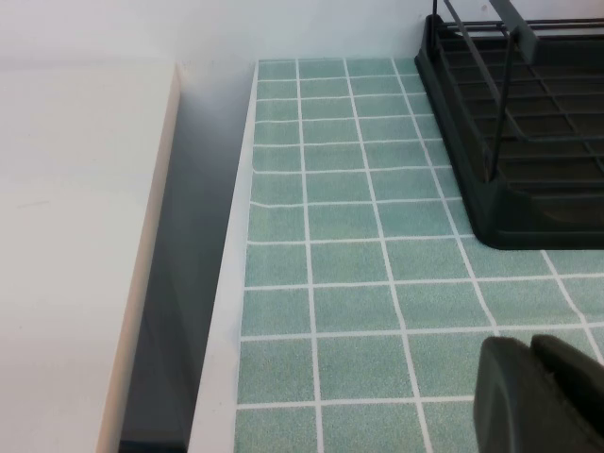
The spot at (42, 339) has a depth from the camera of 35.5 cm.
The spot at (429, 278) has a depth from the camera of 39.8 cm.
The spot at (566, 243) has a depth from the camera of 41.0 cm.
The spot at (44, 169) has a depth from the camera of 50.3 cm.
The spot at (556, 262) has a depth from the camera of 40.6 cm.
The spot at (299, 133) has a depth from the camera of 54.7 cm.
